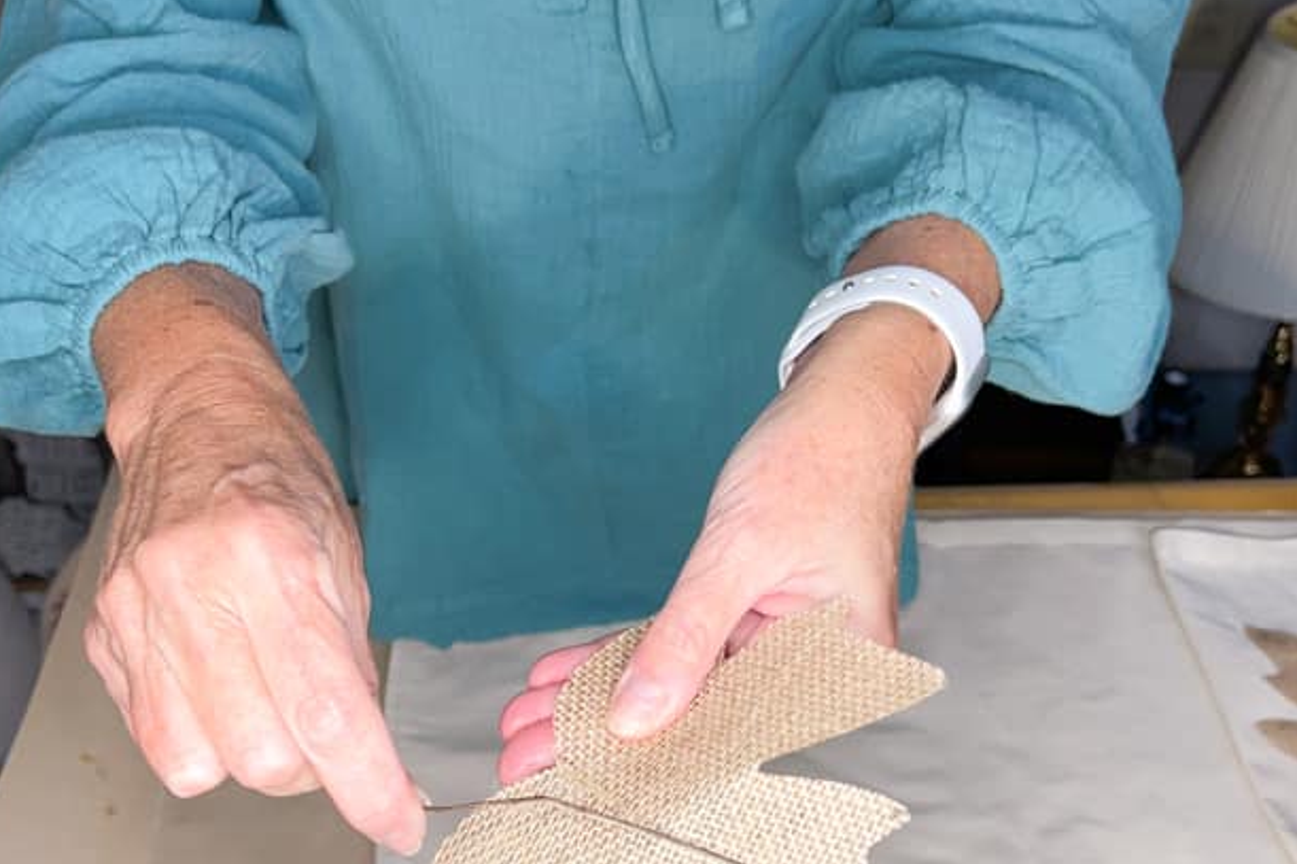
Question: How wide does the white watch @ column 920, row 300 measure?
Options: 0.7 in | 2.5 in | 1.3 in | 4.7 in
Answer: 2.5 in

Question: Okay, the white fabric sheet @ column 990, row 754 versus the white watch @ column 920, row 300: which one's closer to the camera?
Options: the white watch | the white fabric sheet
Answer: the white watch

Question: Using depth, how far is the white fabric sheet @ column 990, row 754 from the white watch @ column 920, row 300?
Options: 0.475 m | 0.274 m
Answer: 0.274 m

